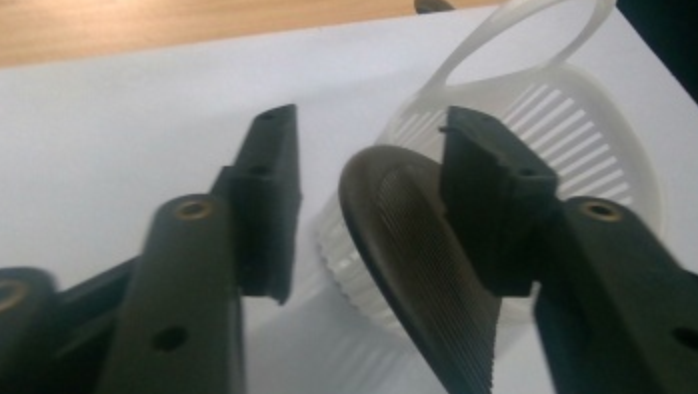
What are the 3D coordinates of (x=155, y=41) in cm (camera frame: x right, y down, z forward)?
(-11.7, -9.4, 25.5)

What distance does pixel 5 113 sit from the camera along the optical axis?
0.186m

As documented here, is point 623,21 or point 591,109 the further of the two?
point 623,21

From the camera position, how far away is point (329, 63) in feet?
0.907

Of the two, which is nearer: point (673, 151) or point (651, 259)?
point (651, 259)

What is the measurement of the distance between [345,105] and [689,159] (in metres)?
0.346

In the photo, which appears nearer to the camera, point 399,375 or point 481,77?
point 399,375

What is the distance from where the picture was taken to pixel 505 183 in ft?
0.279

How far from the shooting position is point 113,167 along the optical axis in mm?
195

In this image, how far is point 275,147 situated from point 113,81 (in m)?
0.165

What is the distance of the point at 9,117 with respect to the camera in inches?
7.33

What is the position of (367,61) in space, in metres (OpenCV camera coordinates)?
(0.012, -0.092, 0.291)

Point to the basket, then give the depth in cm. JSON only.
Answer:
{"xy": [571, 133], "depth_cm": 22.1}

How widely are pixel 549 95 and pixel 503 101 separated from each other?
0.029 meters

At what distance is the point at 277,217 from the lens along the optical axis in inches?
3.37

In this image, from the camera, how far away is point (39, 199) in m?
0.177

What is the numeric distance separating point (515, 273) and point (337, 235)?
110mm

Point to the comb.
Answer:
(421,275)

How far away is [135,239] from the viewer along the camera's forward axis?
0.609ft
